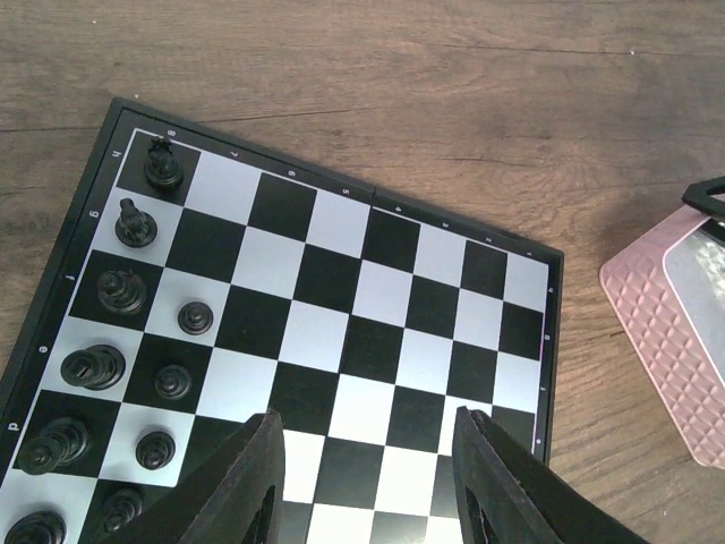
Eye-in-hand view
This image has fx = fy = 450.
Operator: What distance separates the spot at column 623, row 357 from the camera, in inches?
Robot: It's roughly 12.8 inches from the lens.
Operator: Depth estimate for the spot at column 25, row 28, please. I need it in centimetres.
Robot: Maybe 22.5 centimetres.
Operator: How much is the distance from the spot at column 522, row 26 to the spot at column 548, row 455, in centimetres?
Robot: ~32.1 centimetres
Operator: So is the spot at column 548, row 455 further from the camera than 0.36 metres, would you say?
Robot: No.
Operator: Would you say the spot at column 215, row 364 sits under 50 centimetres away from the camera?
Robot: Yes.
